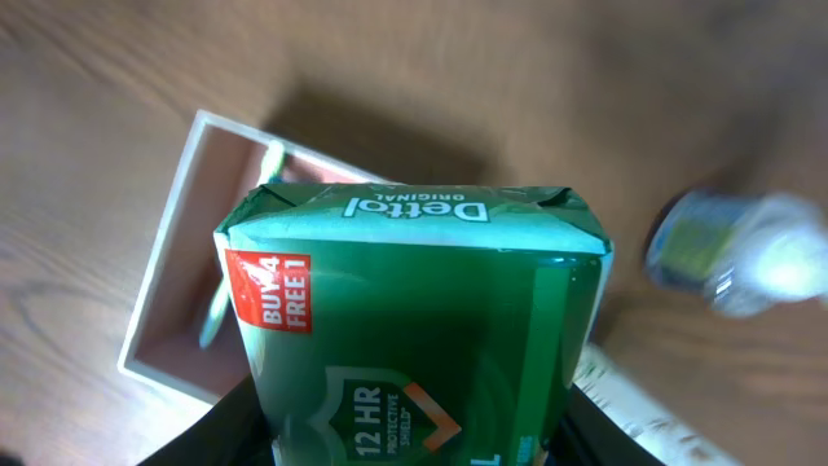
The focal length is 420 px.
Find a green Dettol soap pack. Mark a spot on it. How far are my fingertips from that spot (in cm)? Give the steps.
Where the fingertips would meet: pixel (409, 385), depth ≈ 9.5 cm
Green Dettol soap pack: pixel (418, 289), depth ≈ 5.5 cm
Forward = object depth - fingertip depth = 5.5 - 9.5 = -4.0 cm
Right of the fingertips ≈ 0.1 cm
Down from the fingertips ≈ -2.7 cm
Straight-line distance = √(forward² + right² + down²) = √((-4.0)² + 0.1² + (-2.7)²) = 4.8 cm
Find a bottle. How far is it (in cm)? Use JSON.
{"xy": [738, 251], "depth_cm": 25.5}
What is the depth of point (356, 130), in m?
0.36
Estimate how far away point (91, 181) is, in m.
0.37
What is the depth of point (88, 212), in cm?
37.7
